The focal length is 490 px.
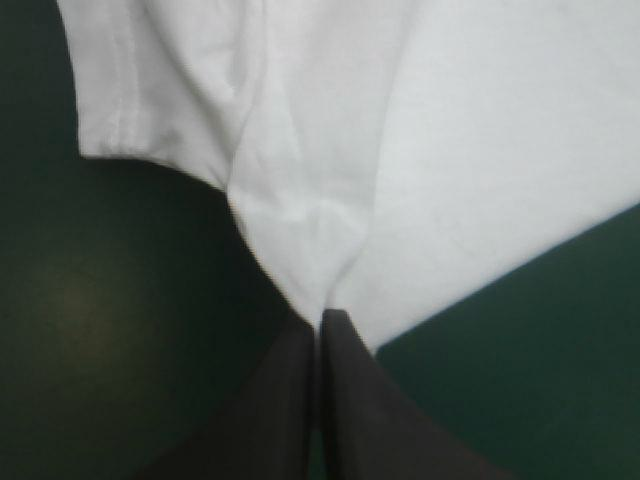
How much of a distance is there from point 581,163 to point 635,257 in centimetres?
4.1

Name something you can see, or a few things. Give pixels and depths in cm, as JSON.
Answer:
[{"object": "T-shirt", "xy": [400, 149], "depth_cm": 17.0}]

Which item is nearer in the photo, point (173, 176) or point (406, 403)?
point (406, 403)

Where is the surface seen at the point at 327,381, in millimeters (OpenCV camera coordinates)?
(2, 31, 94)

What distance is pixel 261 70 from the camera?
15.1cm

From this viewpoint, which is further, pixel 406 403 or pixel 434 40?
pixel 434 40

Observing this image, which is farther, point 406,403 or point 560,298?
point 560,298

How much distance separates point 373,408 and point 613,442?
0.532 feet

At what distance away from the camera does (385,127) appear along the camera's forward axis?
16.8 cm

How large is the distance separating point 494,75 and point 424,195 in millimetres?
48

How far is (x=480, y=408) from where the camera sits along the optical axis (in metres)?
0.18

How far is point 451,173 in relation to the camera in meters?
0.17

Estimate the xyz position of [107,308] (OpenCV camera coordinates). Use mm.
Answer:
(-72, 32, 173)

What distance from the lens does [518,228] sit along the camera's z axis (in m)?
0.17

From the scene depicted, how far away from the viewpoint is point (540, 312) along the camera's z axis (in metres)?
0.18

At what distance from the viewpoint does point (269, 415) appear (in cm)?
7.4

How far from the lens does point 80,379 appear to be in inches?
6.87
